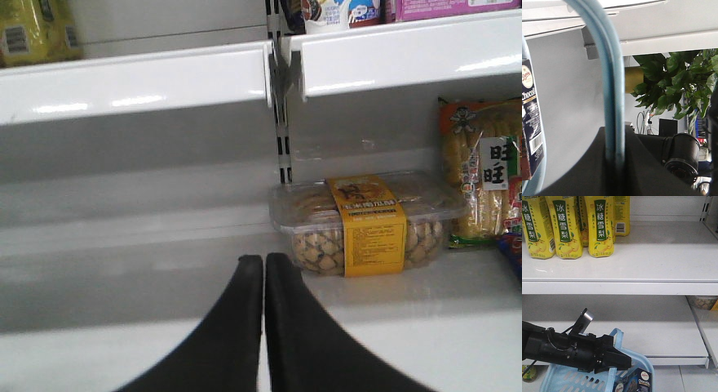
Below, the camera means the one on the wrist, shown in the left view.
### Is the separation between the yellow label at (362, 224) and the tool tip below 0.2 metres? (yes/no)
no

